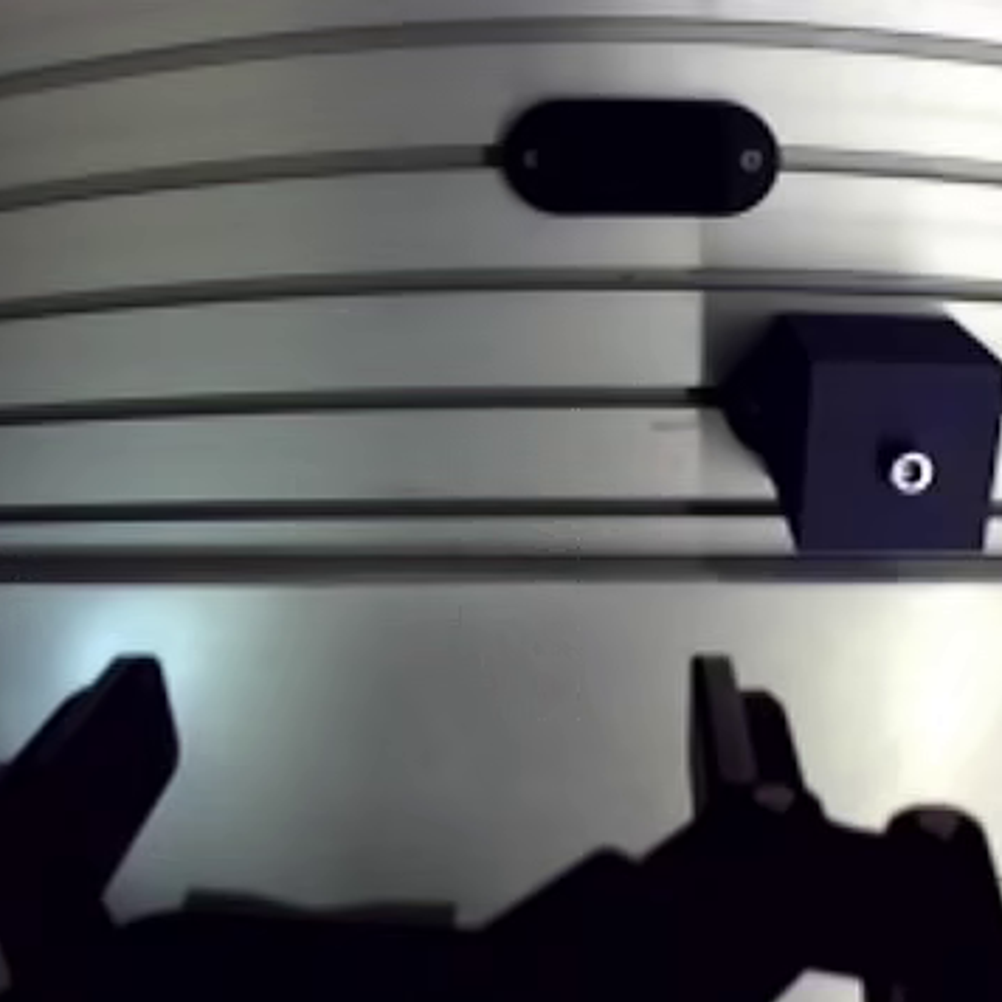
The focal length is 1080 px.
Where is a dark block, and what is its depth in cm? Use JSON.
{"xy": [868, 395], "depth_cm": 37.0}
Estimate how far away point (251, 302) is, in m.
0.419
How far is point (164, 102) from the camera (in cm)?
37.9
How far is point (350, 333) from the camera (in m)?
0.427
